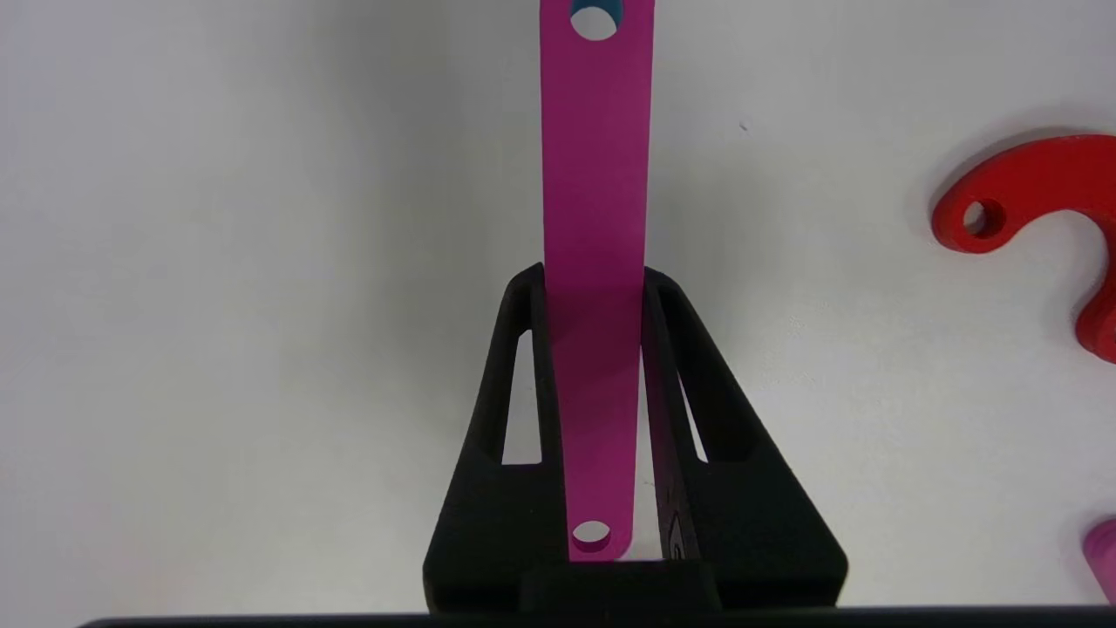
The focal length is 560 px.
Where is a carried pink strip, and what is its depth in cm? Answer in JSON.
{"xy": [595, 174], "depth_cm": 11.4}
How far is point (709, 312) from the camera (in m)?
0.161
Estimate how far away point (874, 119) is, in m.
0.147
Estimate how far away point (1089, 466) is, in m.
0.160
